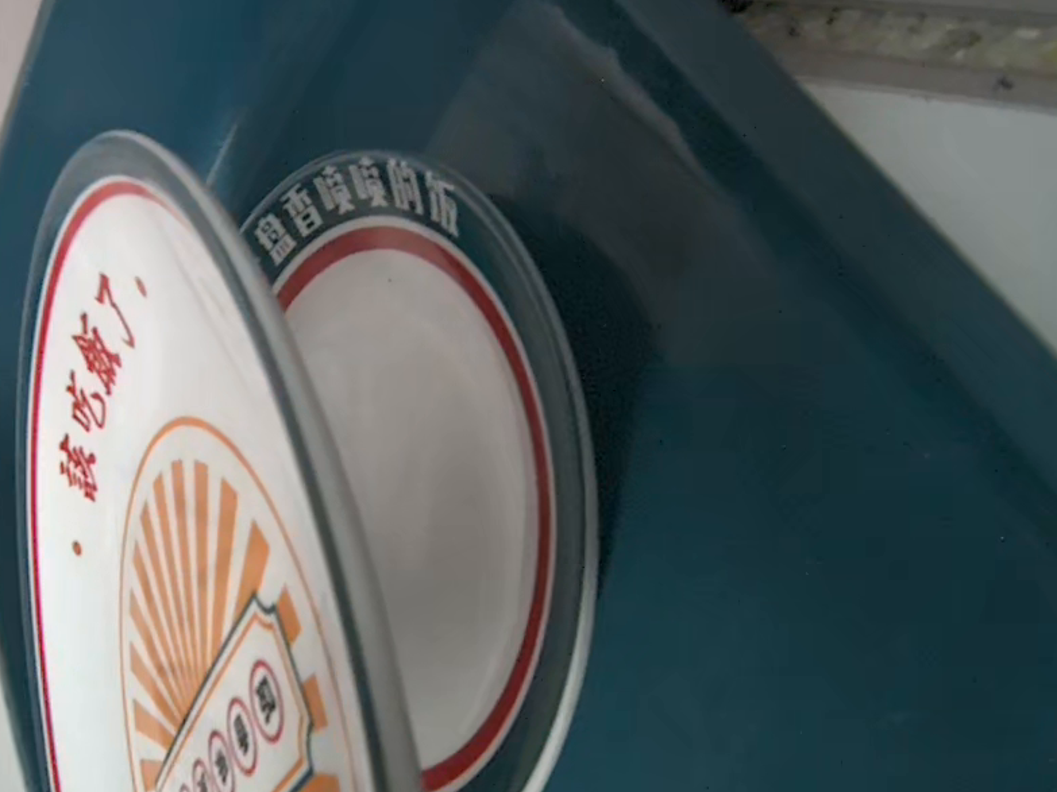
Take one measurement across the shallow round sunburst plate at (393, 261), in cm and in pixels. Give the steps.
True size ≈ 14.8 cm
Edge pixels: (364, 152), (551, 768)
Size in pixels = √((551 - 364)² + (768 - 152)²) = 644 px
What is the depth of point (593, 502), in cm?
20.0
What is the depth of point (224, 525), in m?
0.150
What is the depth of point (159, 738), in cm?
18.1
